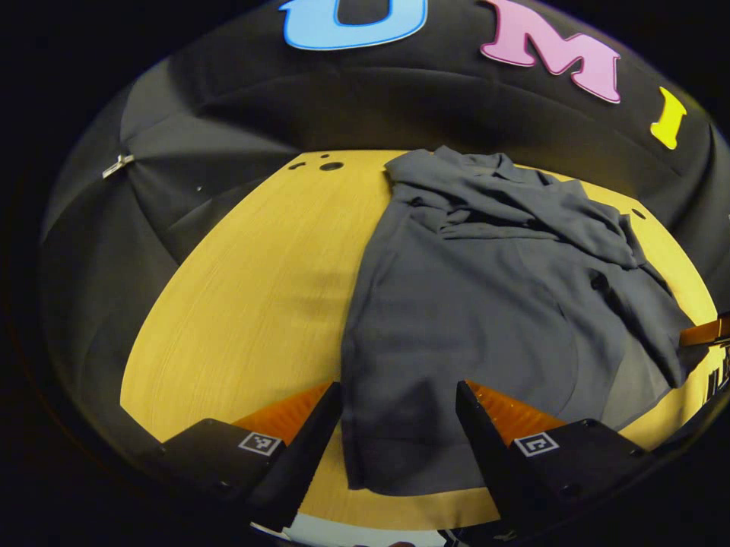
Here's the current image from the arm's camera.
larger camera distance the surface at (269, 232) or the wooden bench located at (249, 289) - The surface at (269, 232).
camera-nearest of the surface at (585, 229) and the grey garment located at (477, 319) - The grey garment located at (477, 319).
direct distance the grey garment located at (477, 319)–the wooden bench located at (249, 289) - 0.23 meters.
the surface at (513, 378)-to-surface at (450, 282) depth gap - 0.08 meters.
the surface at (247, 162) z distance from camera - 0.56 meters.
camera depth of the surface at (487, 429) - 0.07 meters.
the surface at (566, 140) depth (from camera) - 0.34 meters.
